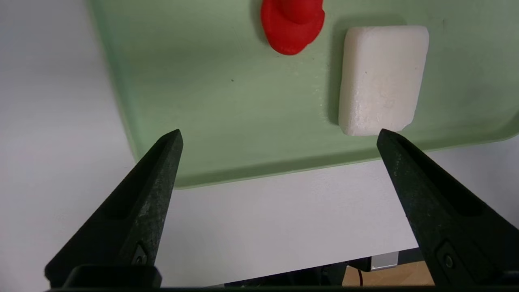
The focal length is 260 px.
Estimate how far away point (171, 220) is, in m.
0.259
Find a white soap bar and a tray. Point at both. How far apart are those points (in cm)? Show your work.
White soap bar: at (384, 49), depth ≈ 19.1 cm
Tray: at (204, 81), depth ≈ 21.0 cm
Difference across the image ≈ 13.7 cm
Depth difference = 21.0 − 19.1 = 1.9 cm
Straight-line distance = √(difference across the image² + depth difference²) = √(13.7² + 1.9²) = 13.8 cm
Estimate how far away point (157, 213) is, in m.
0.091
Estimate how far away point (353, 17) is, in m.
0.206
